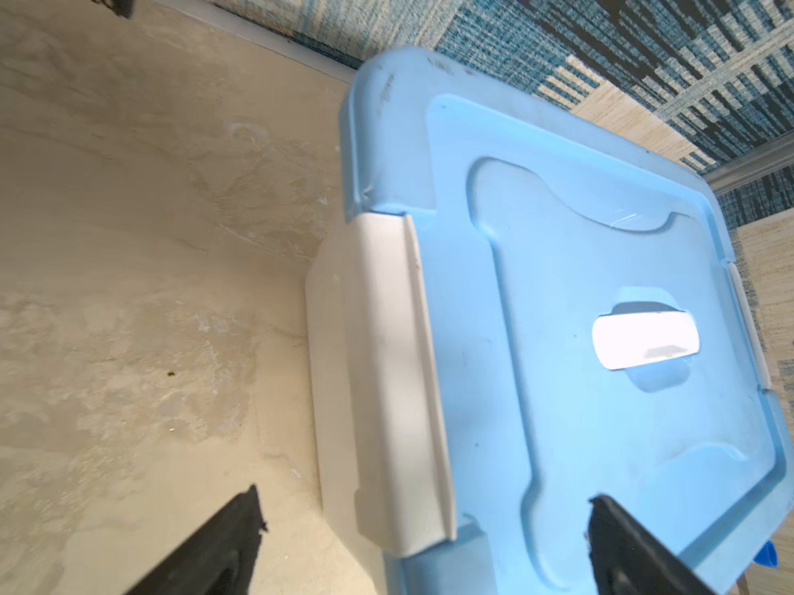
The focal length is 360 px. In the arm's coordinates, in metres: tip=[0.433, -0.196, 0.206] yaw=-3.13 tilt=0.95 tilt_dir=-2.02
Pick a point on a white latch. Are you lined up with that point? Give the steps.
White latch: pixel (382, 378)
Spot straight below the gripper: (411, 516)
Error right in the picture ≈ -0.011 m
Error up in the picture ≈ 0.034 m
Picture right, in the arm's axes = (cos(yaw), sin(yaw)) = (cos(-3.13), sin(-3.13)) = (-1.000, -0.012)
Picture up, in the arm's axes = (-sin(yaw), cos(yaw)) = (0.012, -1.000)
Move = error right × picture right + error up × picture up = -0.011 × (-1.000, -0.012) + 0.034 × (0.012, -1.000) = (0.011, -0.034) m
Goal = tip + move = (0.433, -0.196) + (0.011, -0.034) = (0.444, -0.230) m
Distance to move = √(0.011² + (-0.034)²) = 0.036 m
Lined up (within 0.02 m)? 0.036 ≥ 0.02, so no
